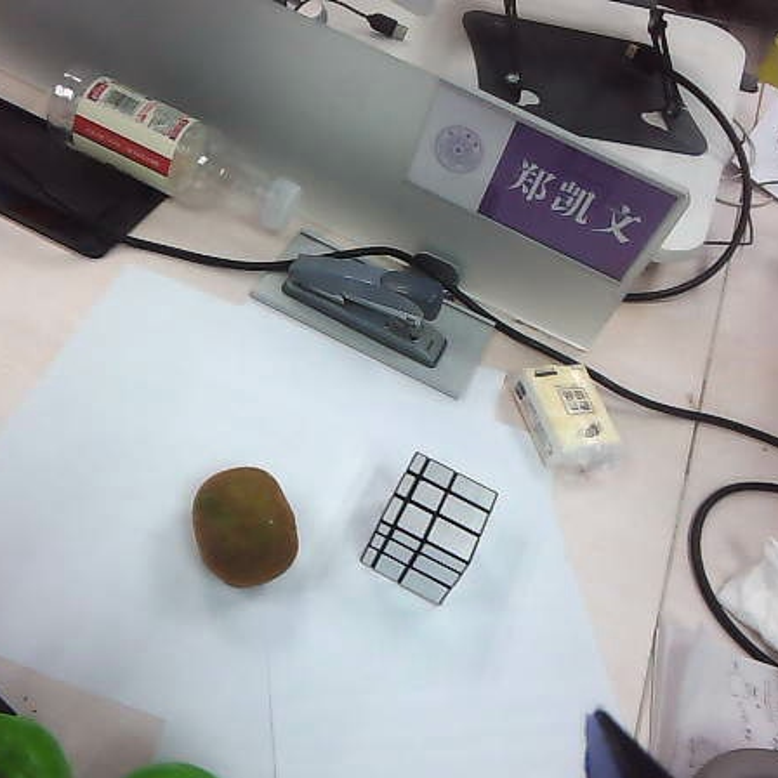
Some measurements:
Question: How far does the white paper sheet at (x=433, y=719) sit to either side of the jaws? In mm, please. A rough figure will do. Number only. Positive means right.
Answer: 51

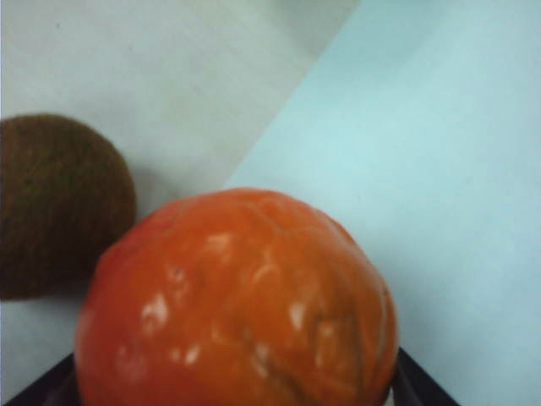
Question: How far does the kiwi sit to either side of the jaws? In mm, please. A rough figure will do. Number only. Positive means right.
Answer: -52

